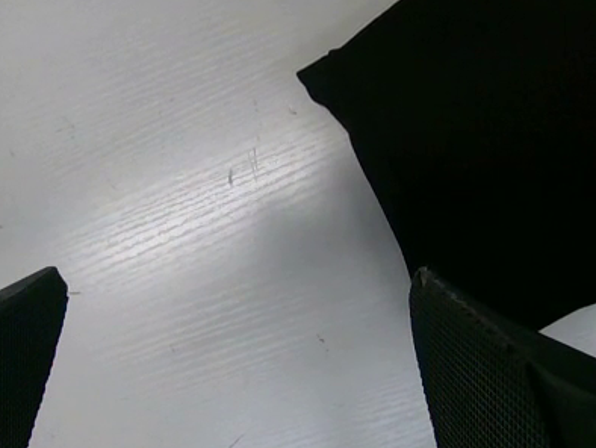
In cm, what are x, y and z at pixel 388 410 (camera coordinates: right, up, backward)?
(4.9, -10.2, -33.2)

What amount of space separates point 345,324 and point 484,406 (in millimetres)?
230

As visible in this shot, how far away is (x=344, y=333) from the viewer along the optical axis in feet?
1.083

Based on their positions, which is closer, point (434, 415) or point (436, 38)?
point (434, 415)

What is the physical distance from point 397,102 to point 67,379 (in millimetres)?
244

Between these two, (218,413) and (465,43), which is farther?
(218,413)

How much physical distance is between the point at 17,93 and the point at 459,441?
31.1cm

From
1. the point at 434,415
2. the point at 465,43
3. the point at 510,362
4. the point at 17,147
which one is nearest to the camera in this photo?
the point at 510,362

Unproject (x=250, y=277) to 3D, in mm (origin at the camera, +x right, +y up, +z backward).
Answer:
(-27, -30, -331)

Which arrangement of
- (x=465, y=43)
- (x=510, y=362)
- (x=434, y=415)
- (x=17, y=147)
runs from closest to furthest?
(x=510, y=362)
(x=434, y=415)
(x=465, y=43)
(x=17, y=147)

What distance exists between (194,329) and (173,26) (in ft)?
0.556

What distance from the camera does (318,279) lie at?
12.93 inches

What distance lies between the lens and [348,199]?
1.062 ft

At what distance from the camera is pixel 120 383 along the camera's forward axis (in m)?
0.340

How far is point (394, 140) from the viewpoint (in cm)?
31.3

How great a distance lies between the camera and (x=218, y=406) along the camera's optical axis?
33.8 cm

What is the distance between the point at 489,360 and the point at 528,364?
0.011 meters

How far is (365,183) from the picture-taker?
323 millimetres

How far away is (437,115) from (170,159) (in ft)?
0.478

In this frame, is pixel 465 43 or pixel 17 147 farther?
pixel 17 147

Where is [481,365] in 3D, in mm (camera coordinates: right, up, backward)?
(31, -24, -102)

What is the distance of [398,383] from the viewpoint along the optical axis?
33.0 cm

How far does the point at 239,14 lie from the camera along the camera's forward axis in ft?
1.047
